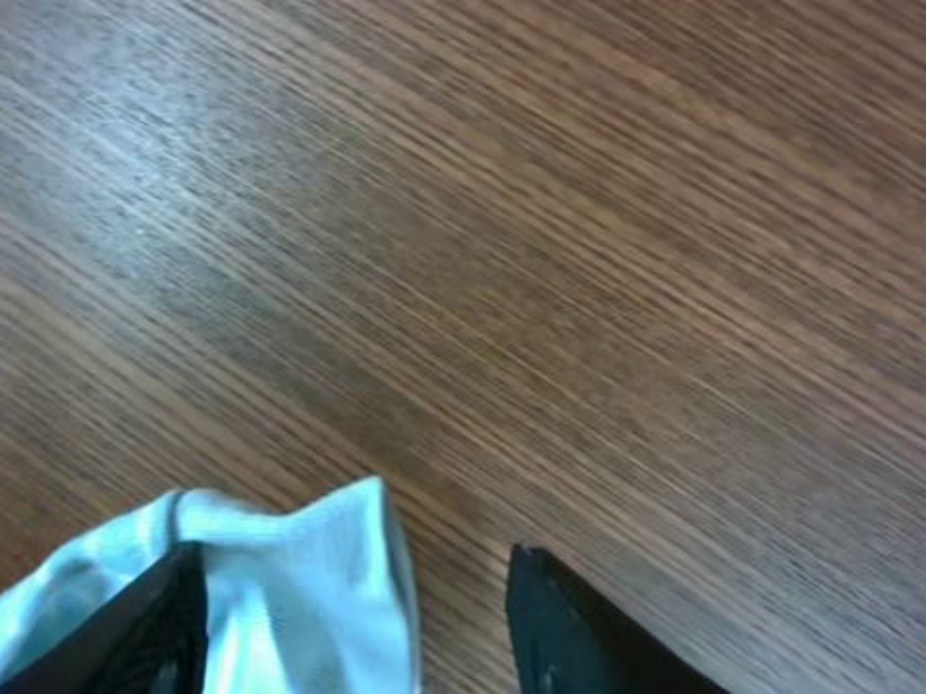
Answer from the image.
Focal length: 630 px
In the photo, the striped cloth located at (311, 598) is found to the left of the gripper.
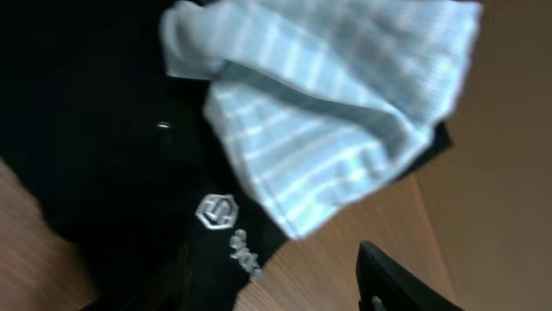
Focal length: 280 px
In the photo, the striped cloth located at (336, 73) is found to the right of the gripper.
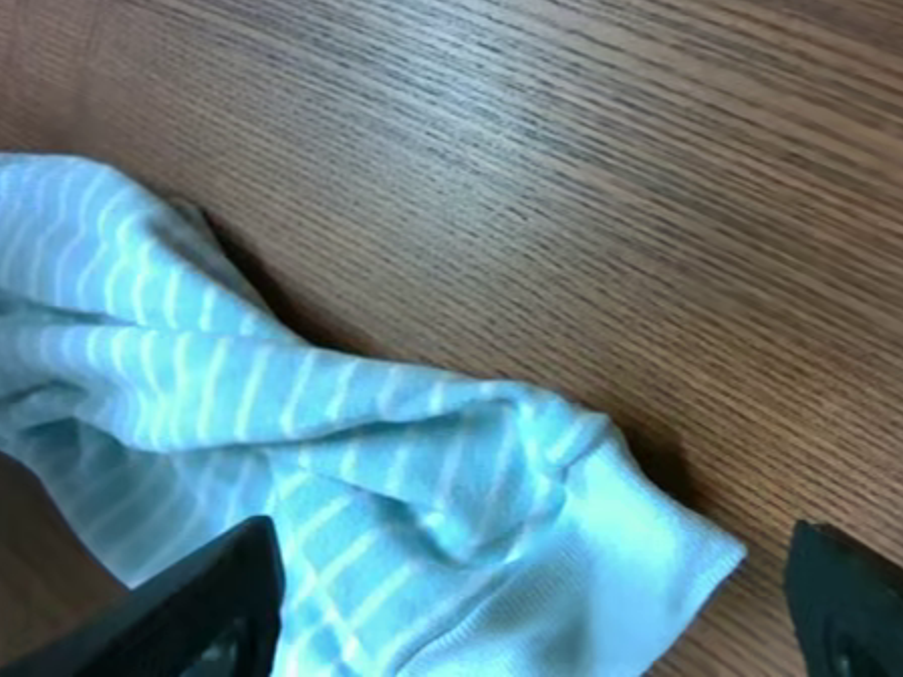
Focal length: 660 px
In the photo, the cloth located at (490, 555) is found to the left of the gripper.
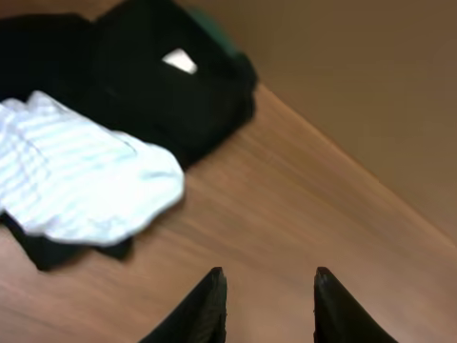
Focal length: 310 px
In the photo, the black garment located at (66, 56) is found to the left of the gripper.
